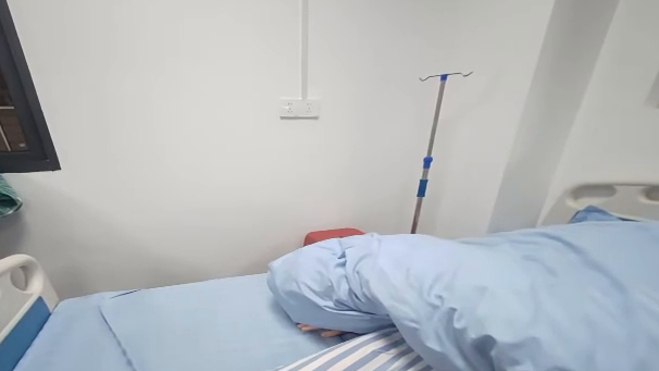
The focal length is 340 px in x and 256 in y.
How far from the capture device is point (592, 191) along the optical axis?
4.961 feet

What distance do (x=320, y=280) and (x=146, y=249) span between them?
120.6cm

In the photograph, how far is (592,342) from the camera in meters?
0.40

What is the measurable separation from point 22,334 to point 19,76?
109.6 cm

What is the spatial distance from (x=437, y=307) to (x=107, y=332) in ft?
2.58

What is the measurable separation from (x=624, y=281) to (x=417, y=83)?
1.26 meters

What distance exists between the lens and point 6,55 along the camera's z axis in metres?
1.08

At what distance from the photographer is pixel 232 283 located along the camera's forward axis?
3.383 ft

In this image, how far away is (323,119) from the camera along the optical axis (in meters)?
1.60

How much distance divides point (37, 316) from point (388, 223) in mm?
1483

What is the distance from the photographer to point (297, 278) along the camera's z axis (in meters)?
0.75

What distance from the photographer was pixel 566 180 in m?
1.60

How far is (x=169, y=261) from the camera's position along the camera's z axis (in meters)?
1.44

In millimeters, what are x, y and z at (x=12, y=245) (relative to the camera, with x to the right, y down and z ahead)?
(-1323, 312, 1174)

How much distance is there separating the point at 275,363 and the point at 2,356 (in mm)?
592

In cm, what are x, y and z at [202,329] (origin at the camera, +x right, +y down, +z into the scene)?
(-32.5, 48.6, 75.5)

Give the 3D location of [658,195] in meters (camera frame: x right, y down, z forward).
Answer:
(1.123, 0.072, 1.411)

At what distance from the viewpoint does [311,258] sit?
2.570 feet
